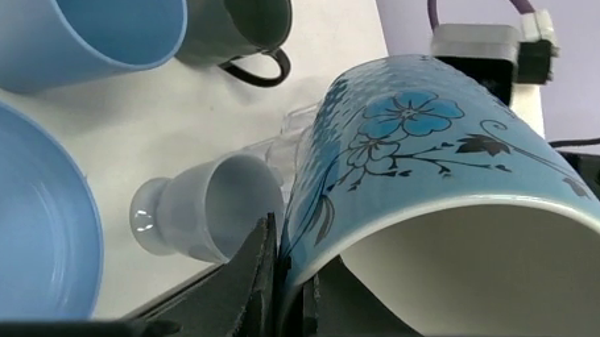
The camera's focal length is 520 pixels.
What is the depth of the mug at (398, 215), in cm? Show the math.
True span ≈ 6.8 cm
Edges: (284, 227), (595, 197)
Apparent span = √((595 − 284)² + (227 − 197)²) = 312 px
Distance = focal length × true span / apparent span = 520 × 6.8 / 312 = 11.3 cm
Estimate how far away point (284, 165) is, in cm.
46.5
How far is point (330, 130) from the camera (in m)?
0.15
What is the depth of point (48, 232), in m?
0.35
